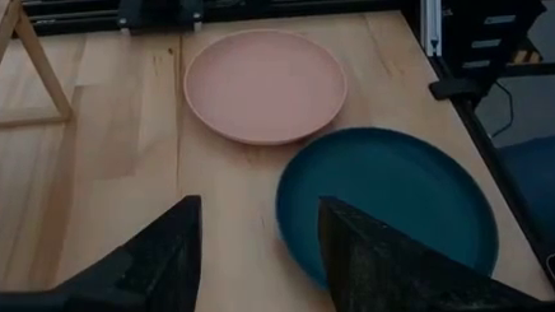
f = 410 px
### How far back from the lens is pixel <229, 287>? (in centimeters) Answer in JSON.
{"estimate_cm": 37.0}

### Tell me the distance from the camera to pixel <299, 15>. (in centimeters) Answer in JSON.
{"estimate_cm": 62.1}

### Where along the depth axis is pixel <479, 41>, counting from the camera? (in centimeters) Answer in JSON.
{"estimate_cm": 69.3}

